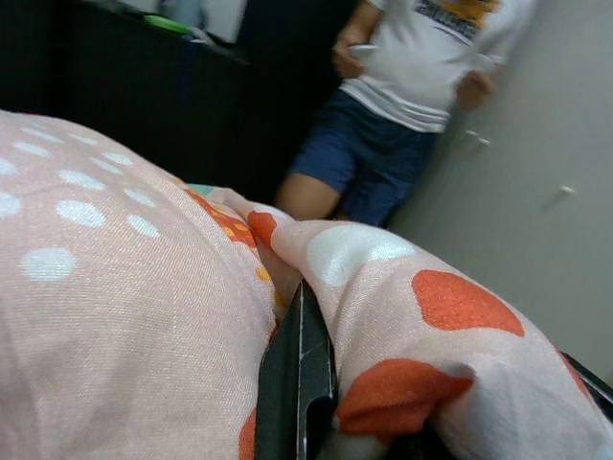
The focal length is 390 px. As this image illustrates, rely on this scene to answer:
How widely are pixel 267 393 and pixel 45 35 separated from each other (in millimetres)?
1120

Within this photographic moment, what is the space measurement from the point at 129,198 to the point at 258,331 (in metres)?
0.04

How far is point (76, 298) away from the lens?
0.07 meters

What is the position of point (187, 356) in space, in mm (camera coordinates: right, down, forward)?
(-22, 23, 70)

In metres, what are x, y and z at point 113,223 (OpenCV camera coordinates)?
(-0.039, -0.001, 0.078)

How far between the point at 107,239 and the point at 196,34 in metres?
1.10

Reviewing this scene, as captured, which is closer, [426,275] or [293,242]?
[426,275]

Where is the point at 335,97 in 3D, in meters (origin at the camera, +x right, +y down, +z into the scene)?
(0.077, -0.368, 1.094)

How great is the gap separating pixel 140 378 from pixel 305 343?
0.096 feet

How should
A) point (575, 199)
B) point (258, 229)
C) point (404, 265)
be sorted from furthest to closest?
point (575, 199)
point (258, 229)
point (404, 265)

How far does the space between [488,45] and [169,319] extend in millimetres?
1155

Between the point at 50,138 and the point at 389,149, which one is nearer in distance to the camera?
the point at 50,138

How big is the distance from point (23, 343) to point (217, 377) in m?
0.03

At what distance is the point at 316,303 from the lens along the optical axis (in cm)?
8.6

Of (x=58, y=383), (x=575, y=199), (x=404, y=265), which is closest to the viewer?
(x=58, y=383)

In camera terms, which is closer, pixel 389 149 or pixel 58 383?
pixel 58 383

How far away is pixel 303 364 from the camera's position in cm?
7.1

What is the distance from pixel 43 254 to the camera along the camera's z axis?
2.62 inches

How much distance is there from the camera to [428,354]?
0.06 metres

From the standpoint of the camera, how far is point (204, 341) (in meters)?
0.07

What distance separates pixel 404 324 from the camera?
0.07 metres

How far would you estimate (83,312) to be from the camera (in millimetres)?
64

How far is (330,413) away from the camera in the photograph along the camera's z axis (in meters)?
0.07
